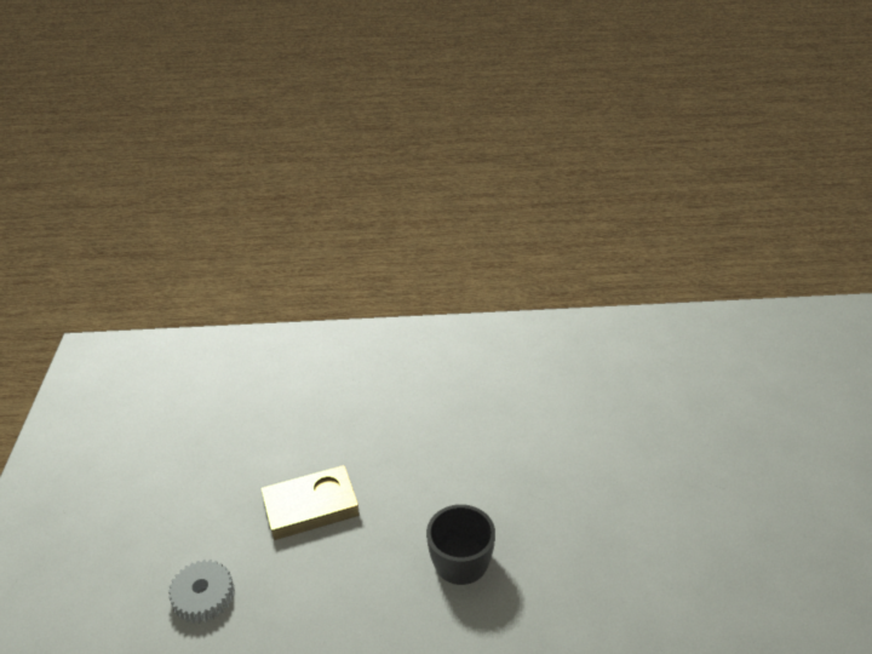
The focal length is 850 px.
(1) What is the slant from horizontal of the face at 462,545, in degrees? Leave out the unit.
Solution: 0
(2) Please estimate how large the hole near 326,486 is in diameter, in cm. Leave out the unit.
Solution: 2.5
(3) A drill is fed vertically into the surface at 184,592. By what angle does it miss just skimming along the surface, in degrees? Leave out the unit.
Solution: 90
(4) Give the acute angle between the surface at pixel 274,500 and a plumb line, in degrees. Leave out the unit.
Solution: 90
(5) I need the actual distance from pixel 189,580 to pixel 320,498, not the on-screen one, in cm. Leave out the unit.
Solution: 13.2
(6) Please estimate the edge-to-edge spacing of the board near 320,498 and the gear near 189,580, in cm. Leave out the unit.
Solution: 4.9
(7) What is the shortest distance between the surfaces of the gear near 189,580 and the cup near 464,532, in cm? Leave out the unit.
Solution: 16.7
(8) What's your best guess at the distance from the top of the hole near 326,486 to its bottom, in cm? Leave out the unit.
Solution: 0.5
